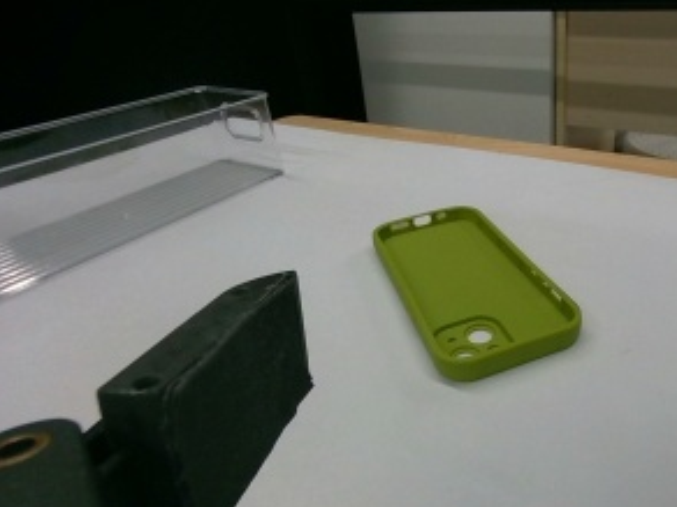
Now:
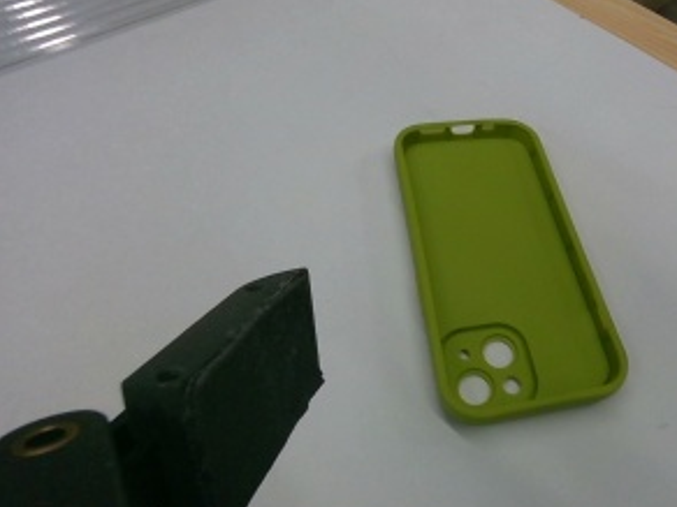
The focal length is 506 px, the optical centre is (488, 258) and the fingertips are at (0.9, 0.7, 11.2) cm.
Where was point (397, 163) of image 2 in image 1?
[377, 248]
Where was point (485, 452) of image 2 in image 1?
[483, 393]
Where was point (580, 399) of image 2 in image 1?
[550, 338]
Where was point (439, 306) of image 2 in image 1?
[426, 315]
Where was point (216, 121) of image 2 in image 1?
[233, 260]
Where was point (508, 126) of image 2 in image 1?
[456, 210]
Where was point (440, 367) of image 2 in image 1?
[435, 346]
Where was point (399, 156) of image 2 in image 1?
[378, 244]
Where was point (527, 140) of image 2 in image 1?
[473, 216]
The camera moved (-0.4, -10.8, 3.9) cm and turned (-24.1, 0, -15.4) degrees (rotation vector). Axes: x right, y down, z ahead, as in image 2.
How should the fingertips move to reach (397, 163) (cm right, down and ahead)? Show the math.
Same point in image 1: (377, 248)
Lens distortion: small
Corrected for the turn = (377, 248) rotated by (24.1, 0, 15.4) degrees = (402, -12)
Parallax in y = -12 - 163 = -175 px
Pixels from centre = -12 - 258 = -270 px
Depth = (focal length · move down - pixels from centre · move ahead) / parallax = (506 · (-10.8) - (-270) · 3.9) / (-175) = (-5464.8 - (-1053)) / (-175) = -4411.8 / (-175) = 25.2 cm
Right of the camera = (x - centre x) · depth / focal length = (397 - 488) · 25.2 / 506 = -4.5 cm
Down from the camera = (y - centre y) · depth / focal length = (163 - 258) · 25.2 / 506 = -4.7 cm
Offset = (right, down, depth) - fingertips = (-4.5, -4.7, 25.2) - (0.9, 0.7, 11.2) = (-5.4, -5.4, 14.0) cm
Would closing now pinch that exact spot? no
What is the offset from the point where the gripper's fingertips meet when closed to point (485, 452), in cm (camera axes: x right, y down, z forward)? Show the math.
Same point in image 1: (483, 393)
Lens distortion: small
Corrected for the turn = (483, 393) rotated by (24.1, 0, 15.4) degrees = (477, 173)
Parallax in y = 173 - 452 = -279 px
Pixels from centre = 173 - 258 = -85 px
Depth = (focal length · move down - pixels from centre · move ahead) / parallax = (506 · (-10.8) - (-85) · 3.9) / (-279) = (-5464.8 - (-331.5)) / (-279) = -5133.3 / (-279) = 18.4 cm
Right of the camera = (x - centre x) · depth / focal length = (485 - 488) · 18.4 / 506 = -0.1 cm
Down from the camera = (y - centre y) · depth / focal length = (452 - 258) · 18.4 / 506 = 7.1 cm
Offset = (right, down, depth) - fingertips = (-0.1, 7.1, 18.4) - (0.9, 0.7, 11.2) = (-1.0, 6.4, 7.2) cm
Would closing now pinch that exact spot? no
